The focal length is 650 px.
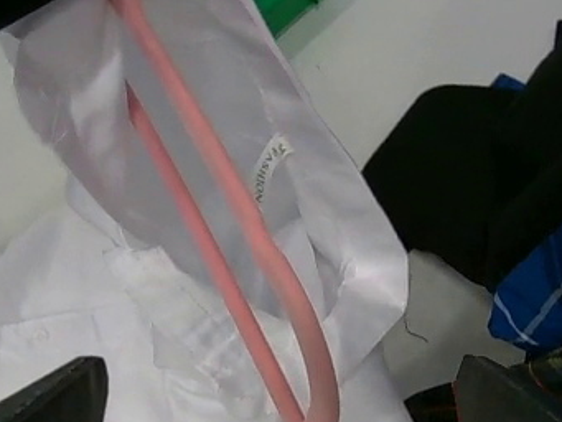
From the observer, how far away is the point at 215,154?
20.8 cm

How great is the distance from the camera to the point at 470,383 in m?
0.138

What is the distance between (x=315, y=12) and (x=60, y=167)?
29.2 cm

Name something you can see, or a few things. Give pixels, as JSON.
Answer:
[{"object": "white shirt", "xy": [251, 170]}, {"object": "pink hanger", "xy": [228, 292]}]

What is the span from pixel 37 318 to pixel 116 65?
0.302 meters

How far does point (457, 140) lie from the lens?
0.536m

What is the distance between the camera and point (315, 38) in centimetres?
64.8

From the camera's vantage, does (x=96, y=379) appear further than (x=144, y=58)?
No

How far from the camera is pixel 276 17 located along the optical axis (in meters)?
0.623

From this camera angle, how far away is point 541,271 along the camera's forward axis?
0.966 ft

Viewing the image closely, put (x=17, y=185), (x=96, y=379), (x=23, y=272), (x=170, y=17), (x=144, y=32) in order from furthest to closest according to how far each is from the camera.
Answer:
(x=17, y=185)
(x=23, y=272)
(x=170, y=17)
(x=144, y=32)
(x=96, y=379)

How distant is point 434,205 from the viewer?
1.726 ft

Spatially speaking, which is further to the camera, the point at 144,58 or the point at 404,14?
the point at 404,14

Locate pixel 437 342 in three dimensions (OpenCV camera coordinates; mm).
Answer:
(123, 103, 497)

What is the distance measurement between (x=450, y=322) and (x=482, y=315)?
26mm

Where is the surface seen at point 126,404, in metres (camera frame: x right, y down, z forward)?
(-0.116, 0.145, 0.471)

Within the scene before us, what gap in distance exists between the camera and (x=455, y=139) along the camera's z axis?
537 millimetres

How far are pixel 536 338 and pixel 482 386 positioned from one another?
0.204 m
